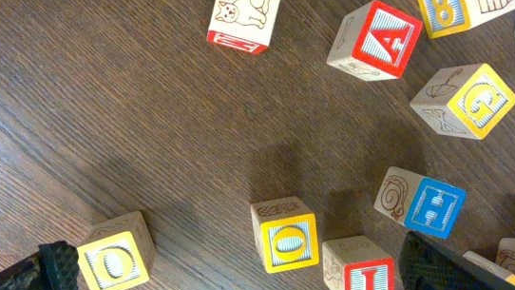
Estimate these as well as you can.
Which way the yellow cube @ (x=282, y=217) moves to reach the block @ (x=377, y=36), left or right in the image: right.
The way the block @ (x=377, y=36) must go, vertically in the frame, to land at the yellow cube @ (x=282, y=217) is down.
